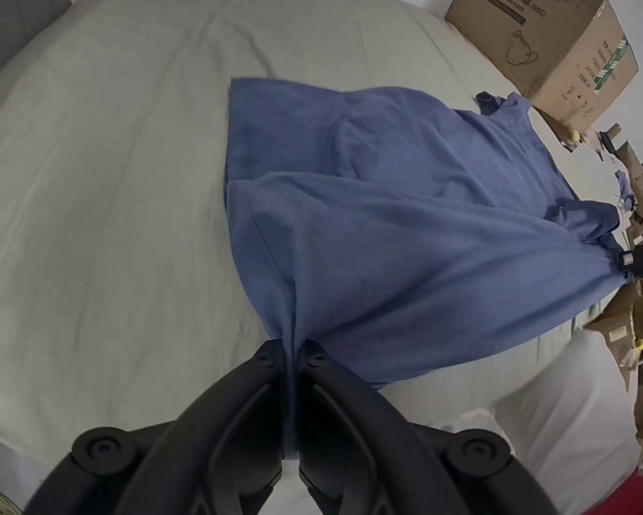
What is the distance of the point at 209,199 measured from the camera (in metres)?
0.191

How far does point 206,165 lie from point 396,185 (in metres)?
0.169

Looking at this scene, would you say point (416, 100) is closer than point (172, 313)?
No

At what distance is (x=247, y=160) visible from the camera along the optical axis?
0.688ft

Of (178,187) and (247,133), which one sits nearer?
(178,187)

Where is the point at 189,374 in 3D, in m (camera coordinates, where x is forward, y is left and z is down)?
(0.147, 0.082, 0.078)

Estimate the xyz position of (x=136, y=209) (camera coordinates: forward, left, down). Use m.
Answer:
(0.172, 0.146, -0.036)

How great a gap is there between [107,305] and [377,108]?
0.334m

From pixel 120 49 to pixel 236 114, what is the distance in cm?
28.2

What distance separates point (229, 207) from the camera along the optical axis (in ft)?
0.610

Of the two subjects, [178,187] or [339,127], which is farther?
[339,127]

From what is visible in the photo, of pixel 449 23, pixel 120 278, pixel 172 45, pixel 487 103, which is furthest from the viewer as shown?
pixel 449 23

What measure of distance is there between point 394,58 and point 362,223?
0.378 meters

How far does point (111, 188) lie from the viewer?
171 mm

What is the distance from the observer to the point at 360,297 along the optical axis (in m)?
0.161

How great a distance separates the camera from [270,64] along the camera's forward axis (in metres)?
0.274

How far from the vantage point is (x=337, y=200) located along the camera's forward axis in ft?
0.649

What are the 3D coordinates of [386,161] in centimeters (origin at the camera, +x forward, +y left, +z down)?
(23.7, -6.4, -9.0)

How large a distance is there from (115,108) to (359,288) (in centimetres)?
30.7

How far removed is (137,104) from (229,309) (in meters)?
0.245

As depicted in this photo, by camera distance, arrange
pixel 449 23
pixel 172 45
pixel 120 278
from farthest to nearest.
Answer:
1. pixel 449 23
2. pixel 172 45
3. pixel 120 278

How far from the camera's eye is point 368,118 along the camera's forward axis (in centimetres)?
26.4

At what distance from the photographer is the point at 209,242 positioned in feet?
0.591
